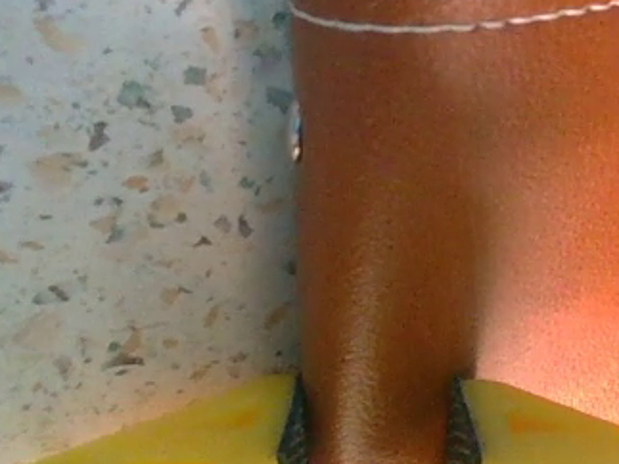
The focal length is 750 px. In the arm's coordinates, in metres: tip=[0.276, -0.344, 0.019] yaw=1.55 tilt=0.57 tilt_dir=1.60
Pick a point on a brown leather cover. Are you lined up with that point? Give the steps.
Brown leather cover: at (547, 154)
Spot straight below the gripper: (379, 416)
Error right in the image: about 0.013 m
Error up in the image: about 0.038 m
Image right, in the arm's axes = (cos(yaw), sin(yaw)) = (cos(1.55), sin(1.55)) = (0.021, 1.000)
Image up, in the arm's axes = (-sin(yaw), cos(yaw)) = (-1.000, 0.021)
Move = error right * image right + error up * image up = 0.013 * (0.021, 1.000) + 0.038 * (-1.000, 0.021) = (-0.038, 0.014) m
New position = tip + move = (0.276, -0.344) + (-0.038, 0.014) = (0.238, -0.330) m
Distance to move = sqrt((-0.038)^2 + 0.014^2) = 0.040 m
Lined up (within 0.02 m)? 0.040 >= 0.02, so no
